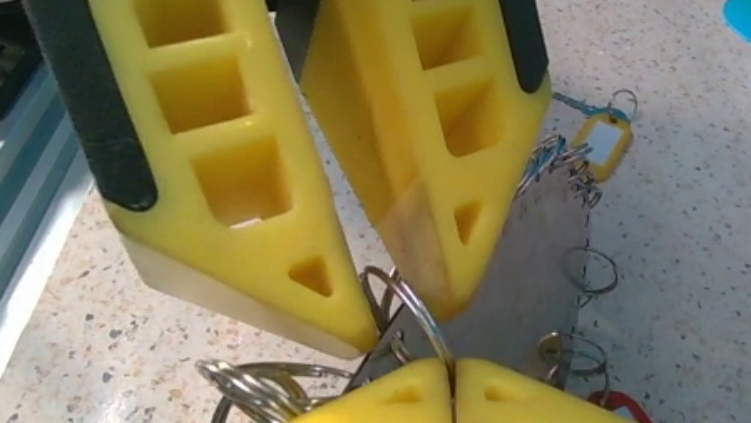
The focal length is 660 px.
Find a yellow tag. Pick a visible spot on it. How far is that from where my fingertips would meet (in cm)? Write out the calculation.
Where the fingertips would meet: pixel (455, 395), depth ≈ 9.3 cm
Yellow tag: pixel (607, 132), depth ≈ 32.3 cm
Forward = object depth − fingertip depth = 32.3 − 9.3 = 23.0 cm
Right of the fingertips ≈ 7.8 cm
Down from the fingertips ≈ -4.4 cm
Total distance = √(forward² + right² + down²) = √(23.0² + 7.8² + (-4.4)²) = 24.7 cm
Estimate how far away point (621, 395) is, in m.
0.225
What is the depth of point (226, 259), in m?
0.080
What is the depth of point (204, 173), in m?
0.082
